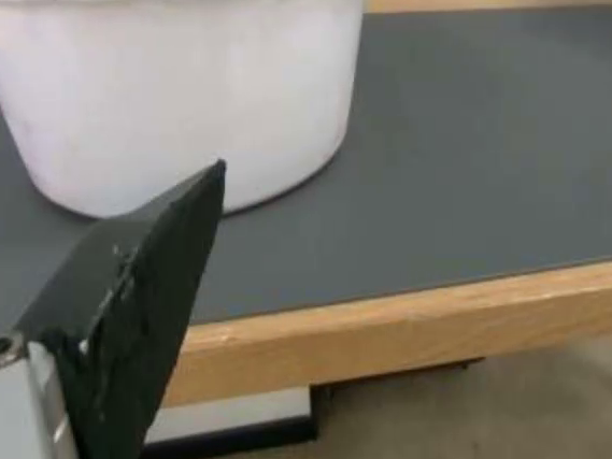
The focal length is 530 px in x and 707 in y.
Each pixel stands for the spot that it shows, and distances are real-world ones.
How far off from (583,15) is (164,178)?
0.491 m

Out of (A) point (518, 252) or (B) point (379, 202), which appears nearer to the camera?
(A) point (518, 252)

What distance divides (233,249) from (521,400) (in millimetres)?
1129

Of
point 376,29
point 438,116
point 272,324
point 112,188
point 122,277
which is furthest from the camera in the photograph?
point 376,29

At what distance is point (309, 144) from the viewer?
28.1 centimetres

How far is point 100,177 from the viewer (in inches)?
10.18

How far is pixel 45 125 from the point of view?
0.839ft

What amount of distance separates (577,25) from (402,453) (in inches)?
32.26

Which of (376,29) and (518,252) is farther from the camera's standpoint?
(376,29)

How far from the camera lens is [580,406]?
117.0 centimetres

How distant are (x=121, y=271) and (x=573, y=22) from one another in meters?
0.551

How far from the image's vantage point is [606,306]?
0.224 meters

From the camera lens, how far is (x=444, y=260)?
0.240 m

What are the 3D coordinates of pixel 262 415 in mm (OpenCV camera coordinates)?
(-90, 304, 1185)

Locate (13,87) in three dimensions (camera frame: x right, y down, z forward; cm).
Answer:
(-13.1, -4.9, 25.4)

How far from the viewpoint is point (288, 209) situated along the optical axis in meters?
0.279

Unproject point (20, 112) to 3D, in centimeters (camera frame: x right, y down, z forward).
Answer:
(-13.1, -4.1, 26.2)

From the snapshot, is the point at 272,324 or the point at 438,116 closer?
the point at 272,324

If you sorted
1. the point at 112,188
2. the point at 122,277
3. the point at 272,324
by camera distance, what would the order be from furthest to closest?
1. the point at 112,188
2. the point at 272,324
3. the point at 122,277

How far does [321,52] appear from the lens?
0.259 m

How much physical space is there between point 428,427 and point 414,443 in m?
0.048

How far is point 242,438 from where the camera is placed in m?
1.179

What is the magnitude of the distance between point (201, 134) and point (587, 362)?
1308 mm
